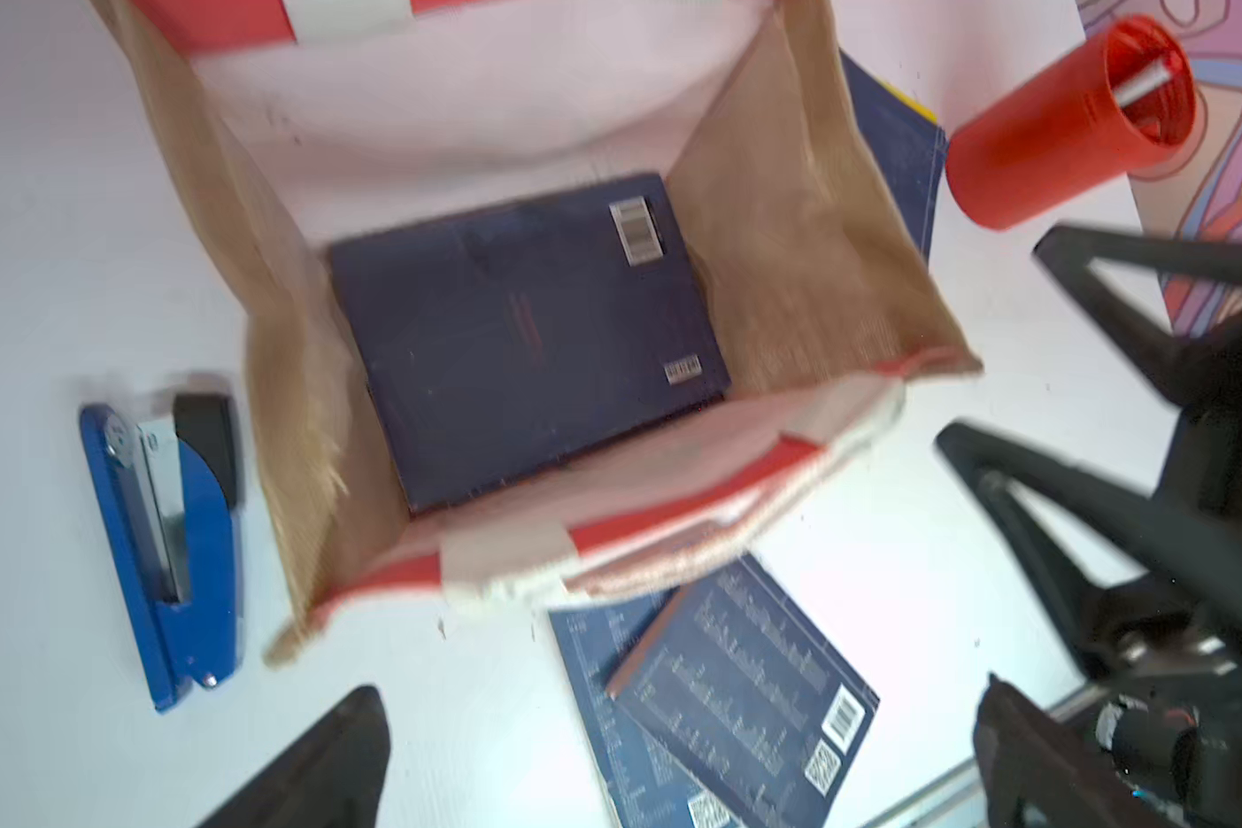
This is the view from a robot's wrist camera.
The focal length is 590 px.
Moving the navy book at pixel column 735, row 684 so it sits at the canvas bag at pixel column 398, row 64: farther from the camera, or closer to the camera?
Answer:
closer
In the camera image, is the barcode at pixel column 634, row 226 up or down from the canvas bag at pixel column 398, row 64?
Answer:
down
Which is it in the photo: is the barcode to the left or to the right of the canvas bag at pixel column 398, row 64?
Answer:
right
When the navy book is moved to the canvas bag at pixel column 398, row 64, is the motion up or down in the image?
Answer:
up
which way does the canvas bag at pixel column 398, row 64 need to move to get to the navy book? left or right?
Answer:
right
